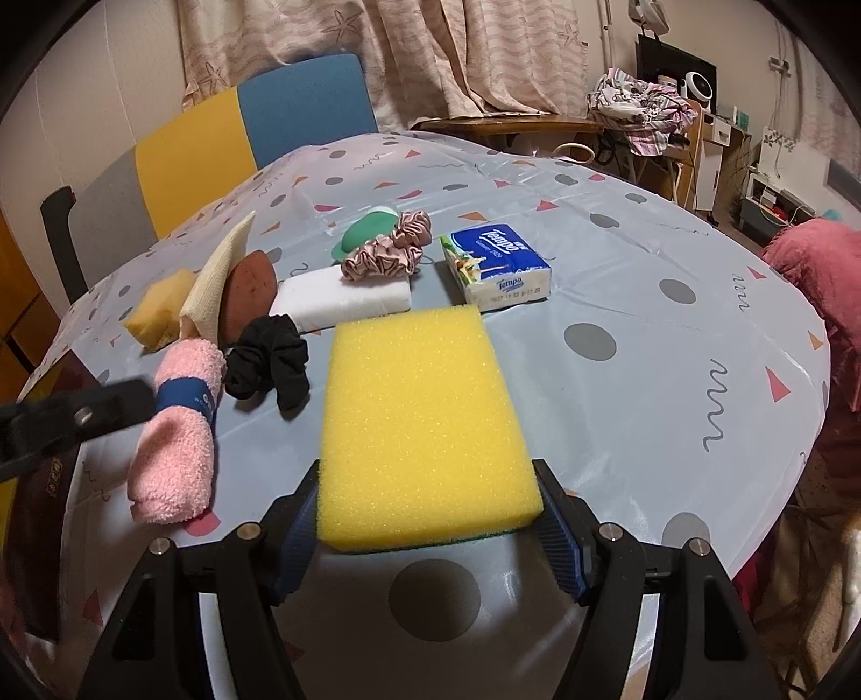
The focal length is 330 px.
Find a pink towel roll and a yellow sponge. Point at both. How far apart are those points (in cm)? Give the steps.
Pink towel roll: pixel (175, 457), depth ≈ 11.8 cm
Yellow sponge: pixel (425, 455), depth ≈ 10.3 cm
Difference in the image plane ≈ 11.9 cm
Depth difference = 11.8 - 10.3 = 1.5 cm
Straight-line distance = sqrt(difference in the image plane^2 + depth difference^2) = sqrt(11.9^2 + 1.5^2) = 12.0 cm
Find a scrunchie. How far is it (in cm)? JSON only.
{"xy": [270, 353], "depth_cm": 15.2}
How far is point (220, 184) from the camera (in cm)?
71.0
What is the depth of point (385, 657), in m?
0.08
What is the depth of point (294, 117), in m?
0.68
